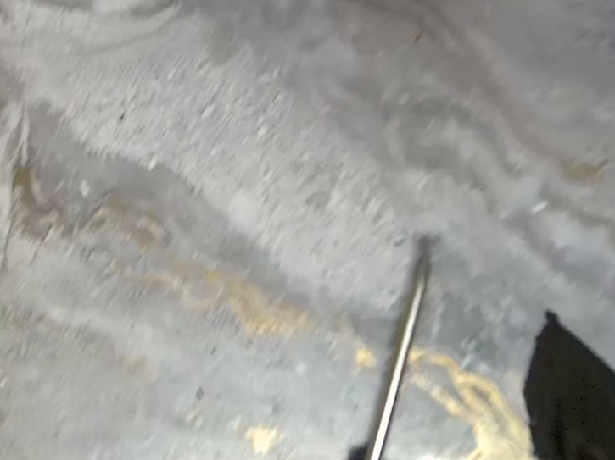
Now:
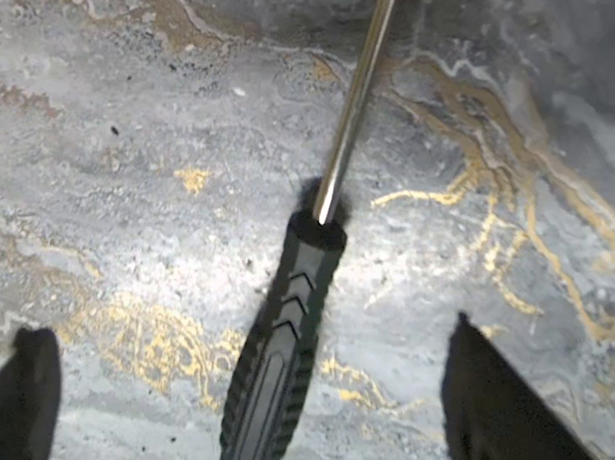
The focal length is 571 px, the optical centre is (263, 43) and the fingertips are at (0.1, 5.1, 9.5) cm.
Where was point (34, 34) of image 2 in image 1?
[140, 308]
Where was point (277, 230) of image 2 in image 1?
out of view
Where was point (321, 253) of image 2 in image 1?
out of view
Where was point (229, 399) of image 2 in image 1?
out of view
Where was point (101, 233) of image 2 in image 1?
out of view
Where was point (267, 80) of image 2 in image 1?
[322, 360]
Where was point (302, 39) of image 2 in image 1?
[349, 329]
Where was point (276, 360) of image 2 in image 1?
out of view
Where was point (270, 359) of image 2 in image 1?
out of view
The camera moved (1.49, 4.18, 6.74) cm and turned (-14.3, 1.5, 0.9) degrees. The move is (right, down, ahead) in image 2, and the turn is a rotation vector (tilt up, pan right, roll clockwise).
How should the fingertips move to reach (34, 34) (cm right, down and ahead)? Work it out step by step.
Same point in image 1: (140, 308)
Lens distortion: small, but non-square pixels can throw off triangulation
Depth ≈ 16.7 cm
Right of the camera = (x - centre x) · depth / focal length = (34 - 263) · 16.7 / 571 = -6.7 cm
Down from the camera = (y - centre y) · depth / focal length = (34 - 43) · 16.7 / 571 = -0.3 cm
From the fingertips = (right, down, depth) - fingertips = (-6.7, -0.3, 16.7) - (0.1, 5.1, 9.5) = (-6.8, -5.4, 7.2) cm
If I closed now, would that point be between the fingertips? no
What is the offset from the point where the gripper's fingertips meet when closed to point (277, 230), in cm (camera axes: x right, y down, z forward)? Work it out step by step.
Same point in image 1: out of view, so can't triangulate
Depth ≈ 15.7 cm
Right of the camera ≈ 0.4 cm
Down from the camera ≈ 4.8 cm
From the fingertips = (right, down, depth) - fingertips = (0.4, 4.8, 15.7) - (0.1, 5.1, 9.5) = (0.3, -0.3, 6.2) cm
If I closed now, would that point be between the fingertips? no
